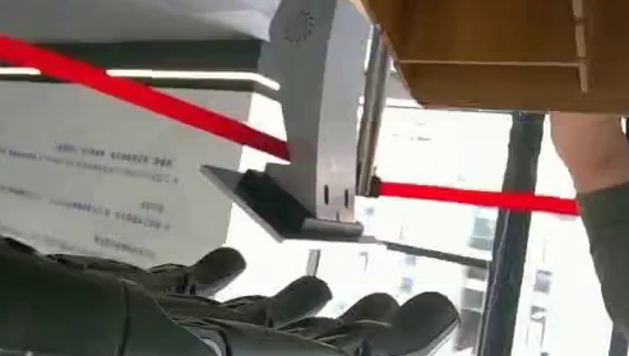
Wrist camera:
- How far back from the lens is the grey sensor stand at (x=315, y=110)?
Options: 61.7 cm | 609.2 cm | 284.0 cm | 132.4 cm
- 132.4 cm
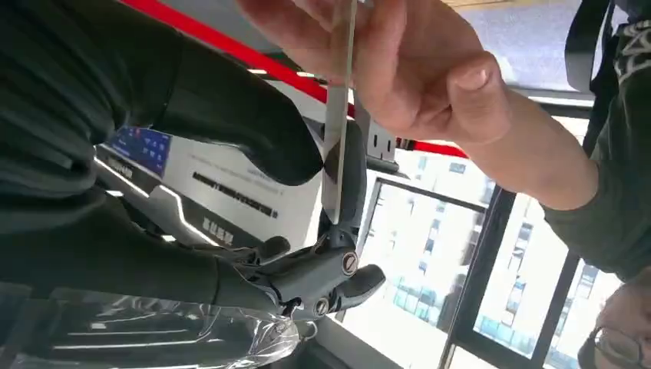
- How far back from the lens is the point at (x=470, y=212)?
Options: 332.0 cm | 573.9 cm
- 332.0 cm
